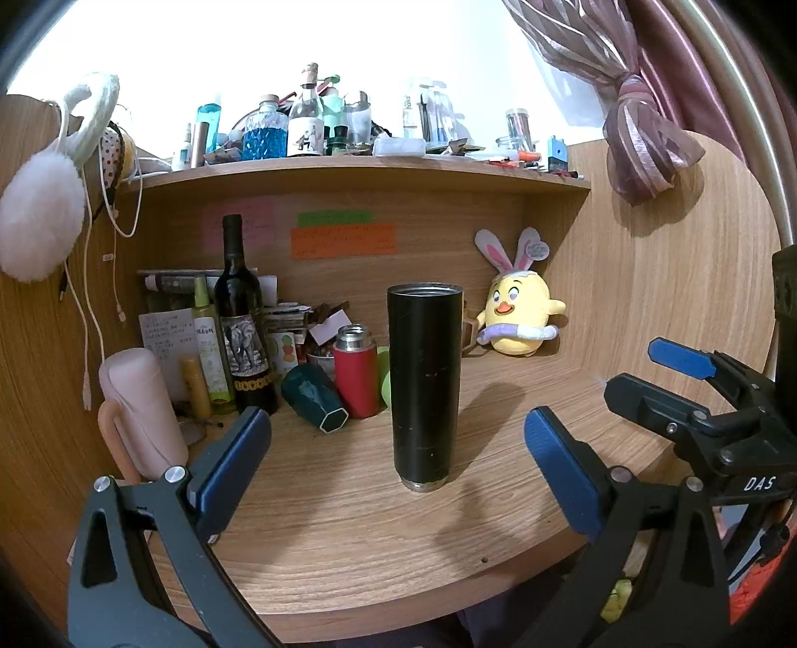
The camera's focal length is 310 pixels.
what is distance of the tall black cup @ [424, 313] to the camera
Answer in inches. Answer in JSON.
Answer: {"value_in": 9.0}
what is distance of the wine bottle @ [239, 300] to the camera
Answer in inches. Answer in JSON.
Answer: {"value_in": 14.5}
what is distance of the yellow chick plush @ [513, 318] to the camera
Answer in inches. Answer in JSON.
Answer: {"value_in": 22.6}
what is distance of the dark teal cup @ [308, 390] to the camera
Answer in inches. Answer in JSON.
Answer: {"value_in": 15.4}
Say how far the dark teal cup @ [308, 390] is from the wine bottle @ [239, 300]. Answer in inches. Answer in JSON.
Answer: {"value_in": 6.0}
